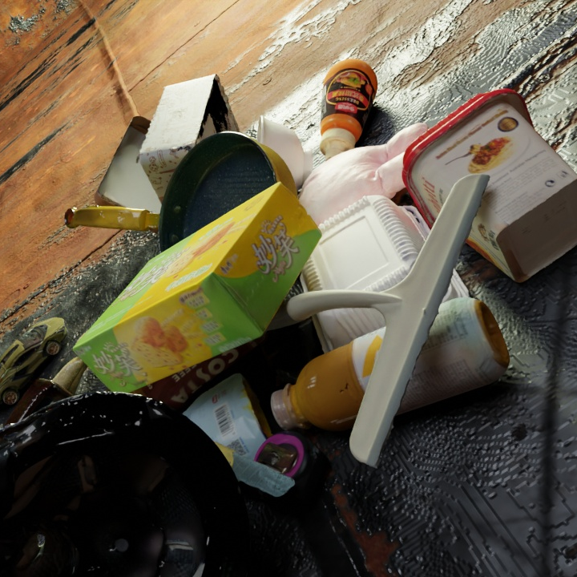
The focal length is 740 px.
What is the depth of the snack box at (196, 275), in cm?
69.1
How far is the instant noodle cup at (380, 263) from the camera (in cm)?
68.5
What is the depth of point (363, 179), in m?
0.752
